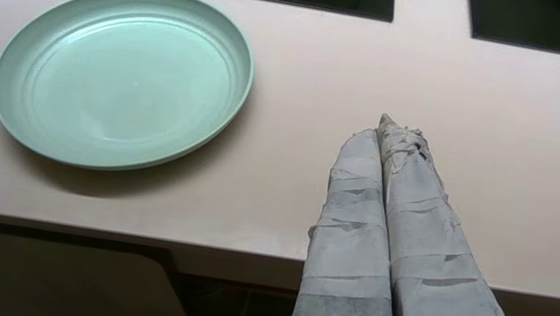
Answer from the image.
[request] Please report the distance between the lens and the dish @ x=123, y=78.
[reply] The camera is 41.3 centimetres from the dish @ x=123, y=78.
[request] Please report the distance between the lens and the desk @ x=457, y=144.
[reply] The camera is 38.6 centimetres from the desk @ x=457, y=144.
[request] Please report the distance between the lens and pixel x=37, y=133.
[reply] The camera is 37.2 centimetres from pixel x=37, y=133.
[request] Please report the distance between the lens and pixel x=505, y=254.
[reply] The camera is 33.3 centimetres from pixel x=505, y=254.
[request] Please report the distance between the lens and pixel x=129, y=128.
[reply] The camera is 38.7 centimetres from pixel x=129, y=128.
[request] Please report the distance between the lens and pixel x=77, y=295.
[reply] The camera is 48.8 centimetres from pixel x=77, y=295.
